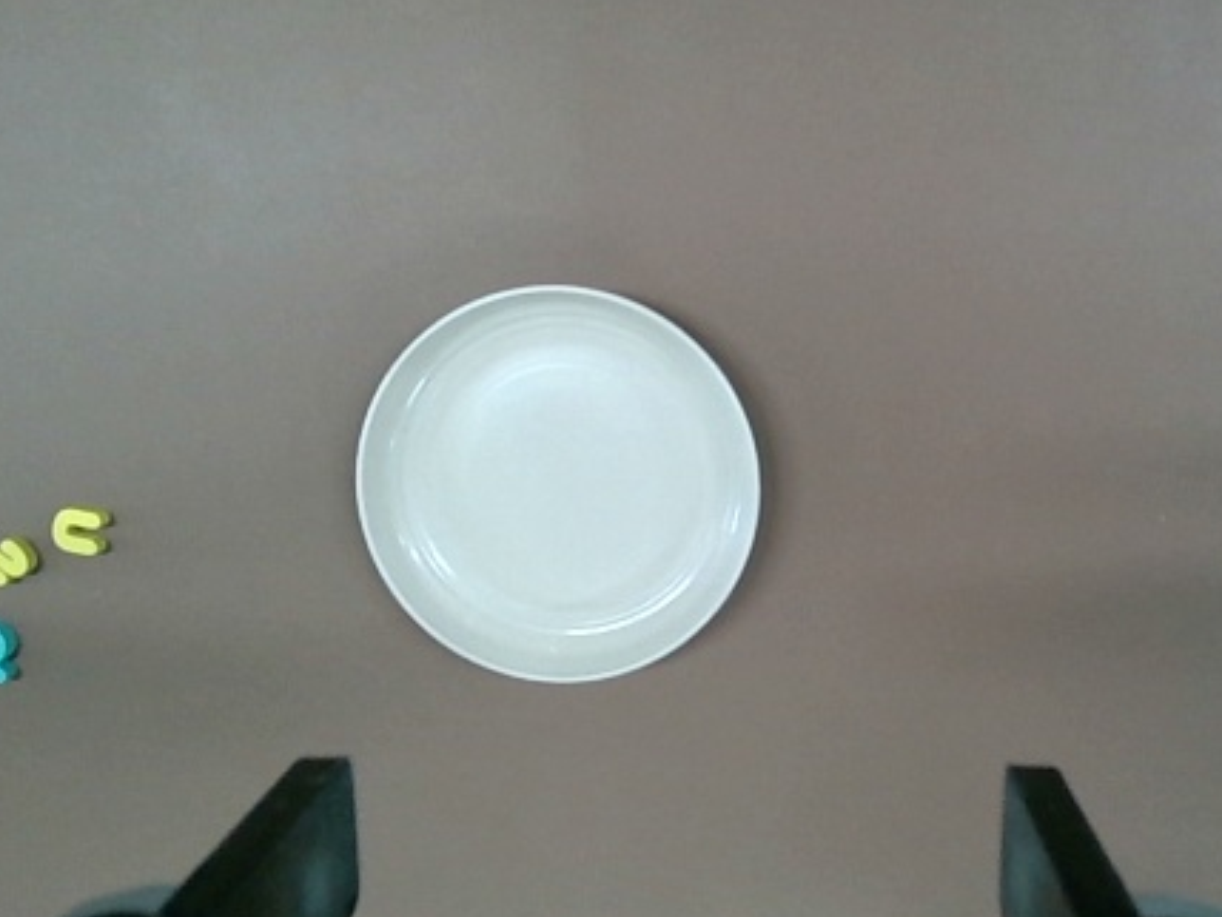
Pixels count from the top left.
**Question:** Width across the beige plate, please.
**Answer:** 19.9 cm.

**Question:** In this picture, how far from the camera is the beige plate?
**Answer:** 55.9 cm.

